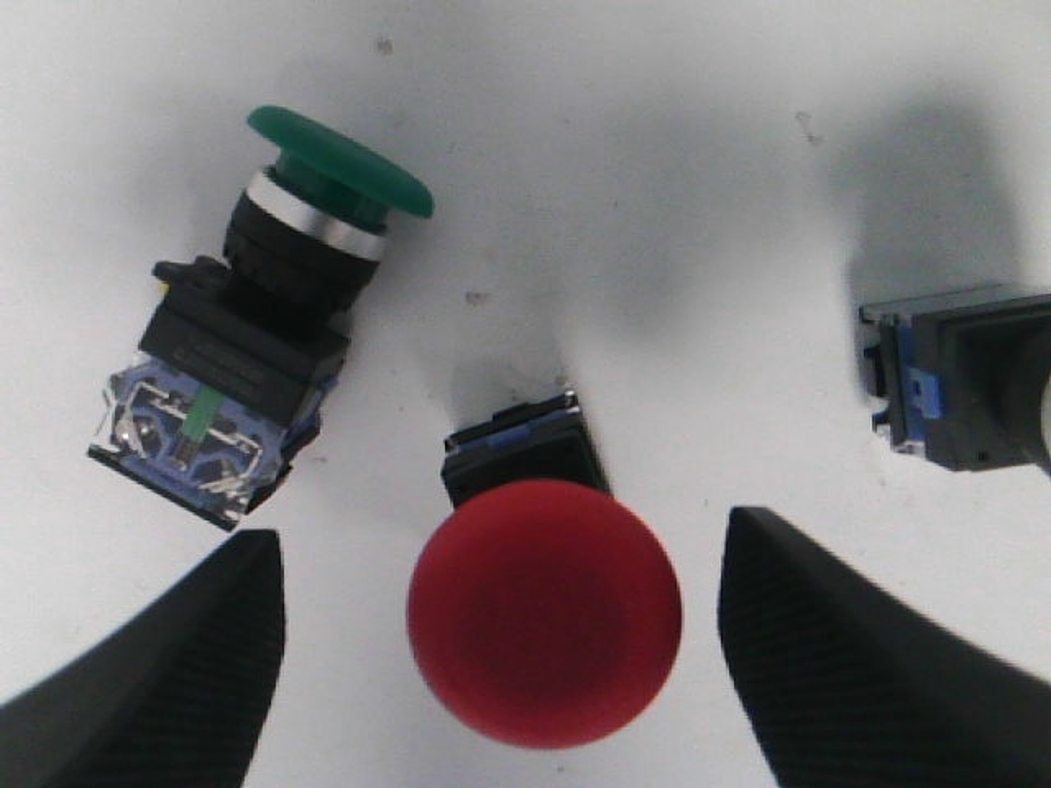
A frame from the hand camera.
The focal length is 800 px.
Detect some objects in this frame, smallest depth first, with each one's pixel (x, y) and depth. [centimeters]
- red push button: [542, 614]; 11.4 cm
- green push button: [342, 178]; 14.7 cm

